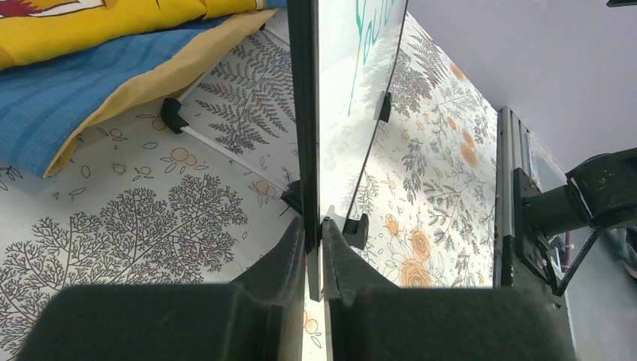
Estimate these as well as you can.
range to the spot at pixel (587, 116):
64.7 cm
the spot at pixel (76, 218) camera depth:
16.4 cm
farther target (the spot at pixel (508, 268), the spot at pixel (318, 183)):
the spot at pixel (508, 268)
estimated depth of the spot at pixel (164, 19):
22.2 cm
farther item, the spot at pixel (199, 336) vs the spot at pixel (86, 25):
the spot at pixel (86, 25)
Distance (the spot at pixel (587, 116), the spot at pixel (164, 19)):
77.7 cm
